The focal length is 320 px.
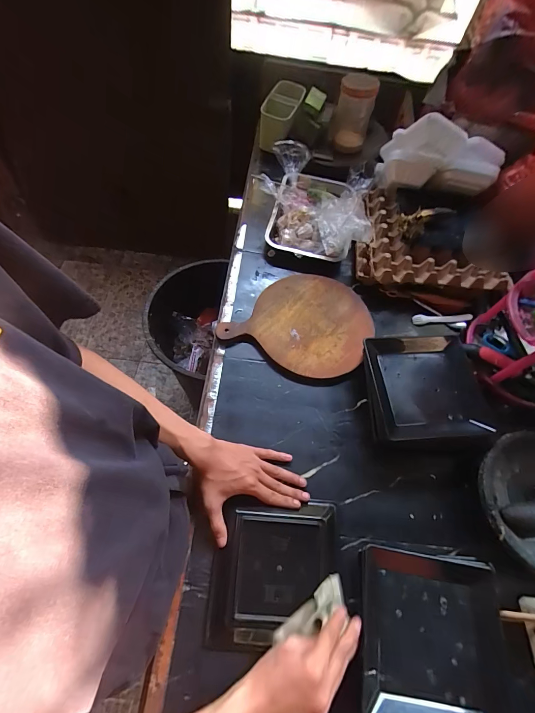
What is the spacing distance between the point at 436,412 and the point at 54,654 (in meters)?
0.604

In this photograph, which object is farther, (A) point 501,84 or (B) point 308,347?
(A) point 501,84

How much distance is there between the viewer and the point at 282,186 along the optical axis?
2.711 feet

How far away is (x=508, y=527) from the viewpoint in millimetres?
497

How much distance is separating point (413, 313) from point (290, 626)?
2.069 feet

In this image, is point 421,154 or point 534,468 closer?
point 534,468

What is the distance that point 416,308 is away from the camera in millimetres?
734

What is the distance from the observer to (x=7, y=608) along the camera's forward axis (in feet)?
0.635

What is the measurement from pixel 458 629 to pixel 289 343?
1.696 feet

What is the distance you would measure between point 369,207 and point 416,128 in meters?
0.181

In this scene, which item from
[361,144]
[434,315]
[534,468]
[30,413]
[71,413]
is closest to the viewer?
[30,413]

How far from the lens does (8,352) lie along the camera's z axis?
227 mm

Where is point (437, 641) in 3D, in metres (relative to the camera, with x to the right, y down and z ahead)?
(0.238, 0.399, 0.445)

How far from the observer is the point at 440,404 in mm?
596

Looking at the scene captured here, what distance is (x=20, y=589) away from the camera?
0.199m

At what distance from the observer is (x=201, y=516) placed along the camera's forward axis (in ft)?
1.614

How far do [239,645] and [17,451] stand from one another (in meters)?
0.424

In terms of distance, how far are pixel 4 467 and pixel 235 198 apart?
207.8cm

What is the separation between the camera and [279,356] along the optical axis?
2.097 ft

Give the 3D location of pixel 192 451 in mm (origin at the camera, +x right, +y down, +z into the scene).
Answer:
(-114, 146, 485)

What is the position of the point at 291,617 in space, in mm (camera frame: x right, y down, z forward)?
(33, 362, 441)

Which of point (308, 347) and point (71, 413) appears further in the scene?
point (308, 347)

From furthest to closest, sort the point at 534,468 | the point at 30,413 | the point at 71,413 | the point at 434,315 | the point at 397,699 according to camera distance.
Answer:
the point at 434,315
the point at 534,468
the point at 397,699
the point at 71,413
the point at 30,413
